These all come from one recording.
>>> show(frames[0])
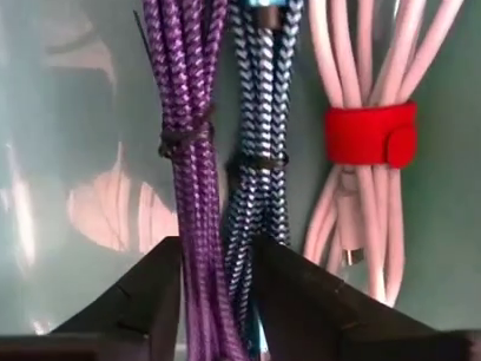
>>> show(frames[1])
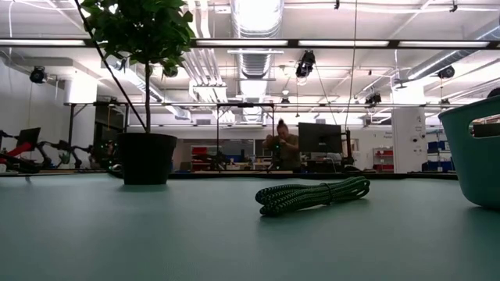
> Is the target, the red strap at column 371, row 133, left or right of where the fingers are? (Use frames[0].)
right
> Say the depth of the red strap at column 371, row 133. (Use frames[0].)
approx. 87 mm
